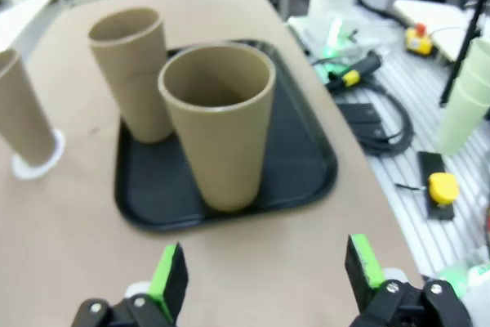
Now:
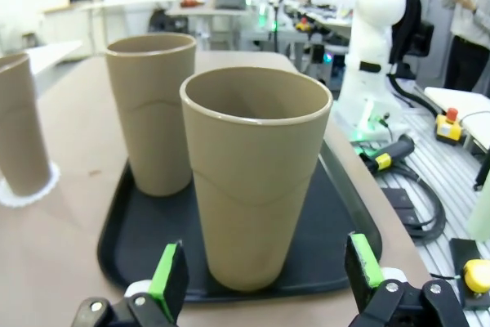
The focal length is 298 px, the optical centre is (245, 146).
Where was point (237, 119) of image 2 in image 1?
[204, 110]
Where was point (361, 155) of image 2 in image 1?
[329, 74]
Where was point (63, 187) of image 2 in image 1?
[71, 150]
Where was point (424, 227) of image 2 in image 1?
[391, 140]
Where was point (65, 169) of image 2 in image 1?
[68, 132]
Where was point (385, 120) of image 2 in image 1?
[353, 36]
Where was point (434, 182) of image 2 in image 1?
[403, 95]
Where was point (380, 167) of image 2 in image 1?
[349, 83]
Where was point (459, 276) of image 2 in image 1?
[425, 187]
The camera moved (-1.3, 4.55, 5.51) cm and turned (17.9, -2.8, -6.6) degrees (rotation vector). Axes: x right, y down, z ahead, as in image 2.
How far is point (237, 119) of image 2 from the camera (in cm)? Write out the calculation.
Same point in image 1: (204, 110)
Lens distortion: small
Corrected for the turn = (204, 110) rotated by (-17.9, 2.8, 6.6) degrees = (218, 200)
Disparity in y = 200 − 119 = 81 px
Pixels from centre = 200 − 146 = 54 px
Depth = (focal length × move down − pixels from centre × move ahead) / disparity = (298 × 4.55 − 54 × 5.51) / 81 = (1355.9 − 297.54) / 81 = 1058.36 / 81 = 13.1 cm
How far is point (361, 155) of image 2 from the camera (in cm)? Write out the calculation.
Same point in image 1: (329, 74)
Lens distortion: too large to triangulate
Estimated depth ≈ 59.5 cm
